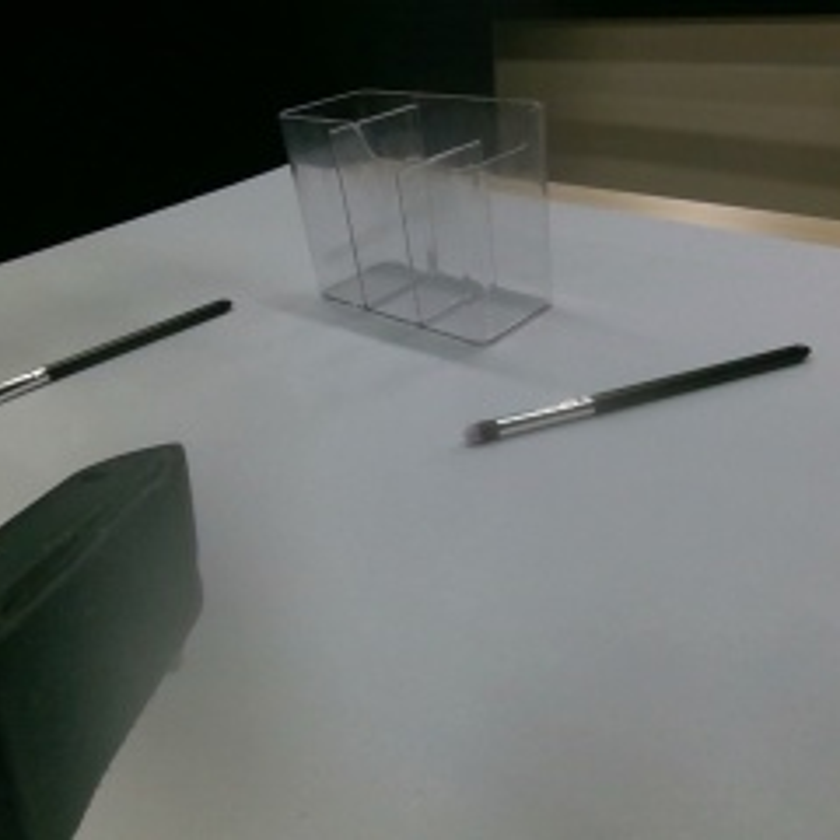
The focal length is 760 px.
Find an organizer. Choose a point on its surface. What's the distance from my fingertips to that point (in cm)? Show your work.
Where the fingertips would meet: at (555, 462), depth ~ 11.2 cm
Organizer: at (418, 166), depth ~ 33.1 cm
Forward = object depth - fingertip depth = 33.1 - 11.2 = 21.9 cm
Right of the fingertips ~ -4.2 cm
Down from the fingertips ~ -11.6 cm
Total distance = sqrt(forward**2 + right**2 + down**2) = sqrt(21.9**2 + (-4.2)**2 + (-11.6)**2) = 25.1 cm
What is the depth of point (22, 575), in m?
0.062
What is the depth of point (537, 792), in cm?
17.6
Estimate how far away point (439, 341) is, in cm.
37.3
